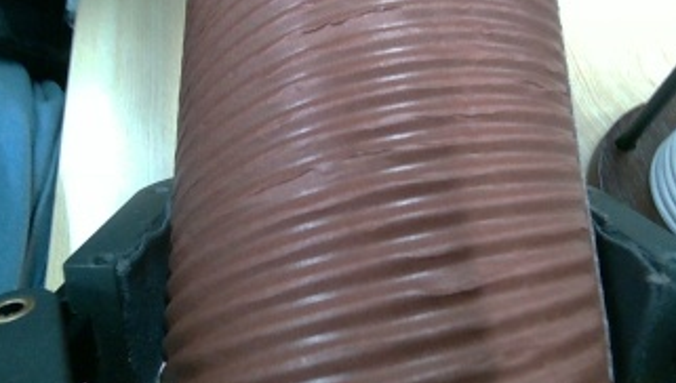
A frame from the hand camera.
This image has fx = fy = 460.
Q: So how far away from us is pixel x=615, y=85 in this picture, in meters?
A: Roughly 0.235 meters
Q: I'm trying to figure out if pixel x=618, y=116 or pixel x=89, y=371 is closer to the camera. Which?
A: Pixel x=89, y=371
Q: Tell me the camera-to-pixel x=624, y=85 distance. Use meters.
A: Roughly 0.235 meters
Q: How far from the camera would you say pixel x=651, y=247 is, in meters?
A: Roughly 0.069 meters
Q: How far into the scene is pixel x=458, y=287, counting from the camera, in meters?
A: Roughly 0.052 meters
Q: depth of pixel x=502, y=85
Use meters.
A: Roughly 0.061 meters
